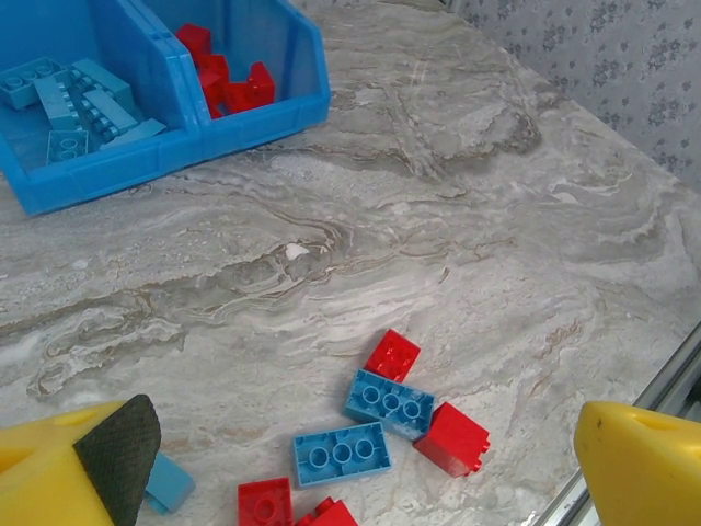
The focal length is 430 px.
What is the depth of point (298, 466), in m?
0.28
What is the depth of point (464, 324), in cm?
40.0
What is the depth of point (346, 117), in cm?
54.6
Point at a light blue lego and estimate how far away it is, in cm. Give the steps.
Pixel: (169, 487)
Edges: (149, 504), (178, 467)
Size in pixels = √((178 − 149)² + (504 − 467)²) = 47 px
Real size ≈ 2.7 cm
Depth = focal length × real size / size in pixels = 430 × 2.7 / 47 = 24.7 cm
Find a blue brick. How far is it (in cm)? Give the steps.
Pixel: (346, 454)
Edges: (295, 463), (385, 447)
Size in pixels = √((385 − 295)² + (463 − 447)²) = 91 px
Real size ≈ 6.3 cm
Depth = focal length × real size / size in pixels = 430 × 6.3 / 91 = 29.8 cm
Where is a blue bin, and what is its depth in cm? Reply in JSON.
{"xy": [125, 35], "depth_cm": 40.4}
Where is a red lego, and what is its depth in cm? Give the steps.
Pixel: (454, 444)
Edges: (431, 425), (481, 462)
Size in pixels = √((481 − 431)² + (462 − 425)²) = 62 px
Real size ≈ 4.3 cm
Depth = focal length × real size / size in pixels = 430 × 4.3 / 62 = 29.8 cm
